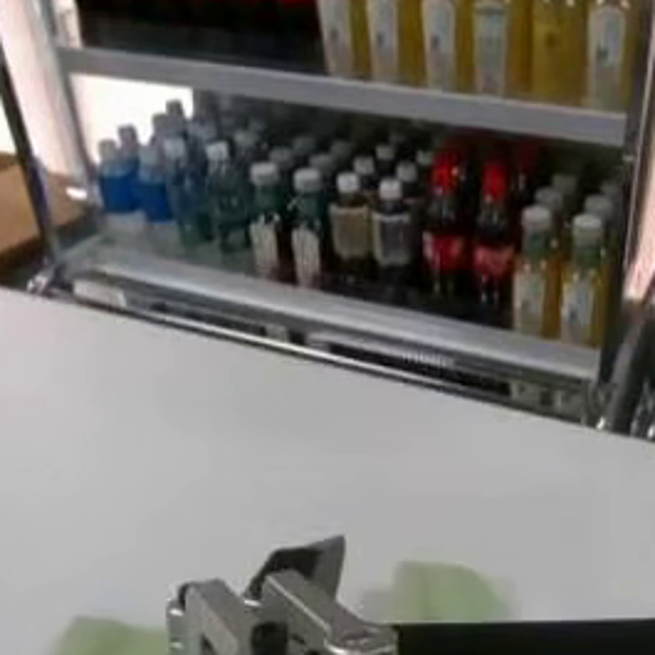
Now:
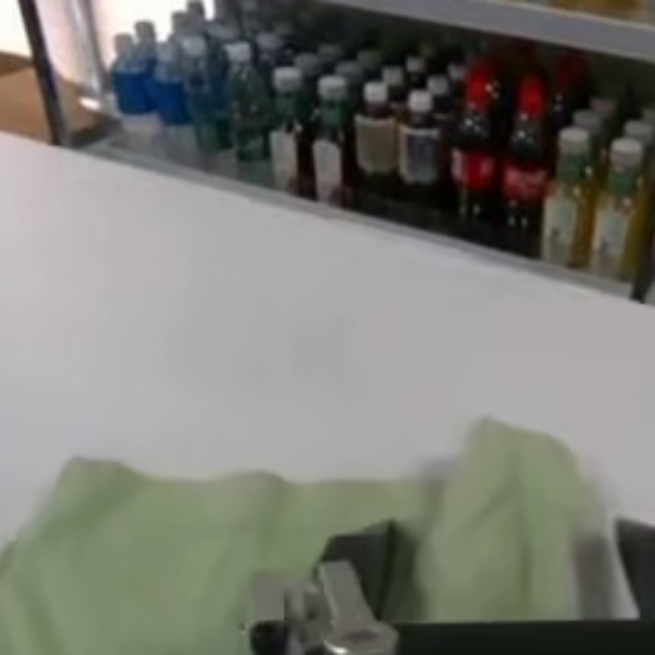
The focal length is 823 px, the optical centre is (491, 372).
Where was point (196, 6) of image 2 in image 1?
[175, 106]
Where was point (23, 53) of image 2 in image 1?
[12, 156]
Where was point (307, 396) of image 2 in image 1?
[274, 518]
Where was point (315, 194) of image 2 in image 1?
[295, 279]
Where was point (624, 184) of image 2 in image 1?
[587, 256]
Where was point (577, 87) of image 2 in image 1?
[537, 168]
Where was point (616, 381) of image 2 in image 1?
[546, 486]
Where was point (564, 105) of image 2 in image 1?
[527, 184]
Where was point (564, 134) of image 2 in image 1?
[527, 213]
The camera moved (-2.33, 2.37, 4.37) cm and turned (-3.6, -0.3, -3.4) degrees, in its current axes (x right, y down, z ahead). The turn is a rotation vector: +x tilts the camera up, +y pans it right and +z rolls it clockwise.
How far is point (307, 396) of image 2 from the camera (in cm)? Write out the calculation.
Same point in image 1: (274, 518)
Lens distortion: small
Corrected for the turn = (274, 518) rotated by (3.6, 0.3, 3.4) degrees = (274, 452)
Shift in y = 452 - 396 = 56 px
Pixels from centre = 452 - 372 = 80 px
Depth = (focal length × move down - pixels from centre × move ahead) / shift = (823 × 2.37 - 80 × 4.37) / 56 = (1950.51 - 349.6) / 56 = 1600.91 / 56 = 28.6 cm
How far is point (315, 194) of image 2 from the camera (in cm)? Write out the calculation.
Same point in image 1: (295, 279)
Lens distortion: small
Corrected for the turn = (295, 279) rotated by (3.6, 0.3, 3.4) degrees = (305, 215)
Shift in y = 215 - 194 = 21 px
Pixels from centre = 215 - 372 = -157 px
Depth = (focal length × move down - pixels from centre × move ahead) / shift = (823 × 2.37 - (-157) × 4.37) / 21 = (1950.51 - (-686.09)) / 21 = 2636.6 / 21 = 125.6 cm
